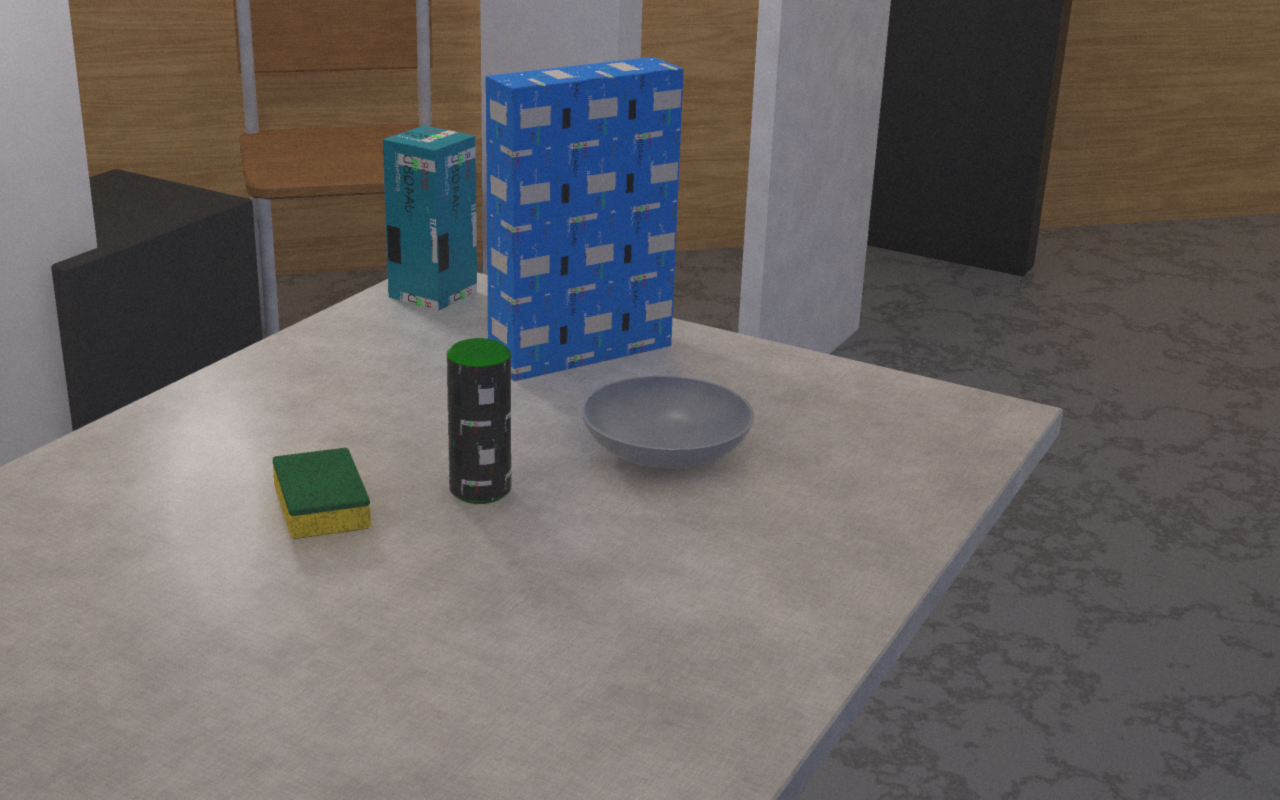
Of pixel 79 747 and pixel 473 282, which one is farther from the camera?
pixel 473 282

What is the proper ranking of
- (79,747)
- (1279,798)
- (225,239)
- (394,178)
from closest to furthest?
(79,747), (394,178), (1279,798), (225,239)

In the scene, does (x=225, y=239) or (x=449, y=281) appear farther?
(x=225, y=239)

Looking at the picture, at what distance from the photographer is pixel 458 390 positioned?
1303mm

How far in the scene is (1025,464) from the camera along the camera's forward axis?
1.463m

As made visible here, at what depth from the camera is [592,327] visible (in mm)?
1606

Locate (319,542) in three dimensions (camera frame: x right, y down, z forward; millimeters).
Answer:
(-259, 115, 1281)

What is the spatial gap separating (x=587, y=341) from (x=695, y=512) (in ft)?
1.053

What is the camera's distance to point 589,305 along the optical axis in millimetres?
1593

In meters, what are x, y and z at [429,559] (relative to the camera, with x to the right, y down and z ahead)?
(-0.168, 0.127, 1.262)

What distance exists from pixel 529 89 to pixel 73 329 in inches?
61.65

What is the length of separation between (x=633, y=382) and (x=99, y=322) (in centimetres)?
161.4

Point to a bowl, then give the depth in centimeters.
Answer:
(667,420), 149.2 centimeters

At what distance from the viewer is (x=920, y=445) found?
1.478 meters

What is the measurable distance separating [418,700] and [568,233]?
592 mm

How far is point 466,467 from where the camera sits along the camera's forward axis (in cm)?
133.0

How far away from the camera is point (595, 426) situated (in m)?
1.446

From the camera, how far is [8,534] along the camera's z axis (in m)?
1.276
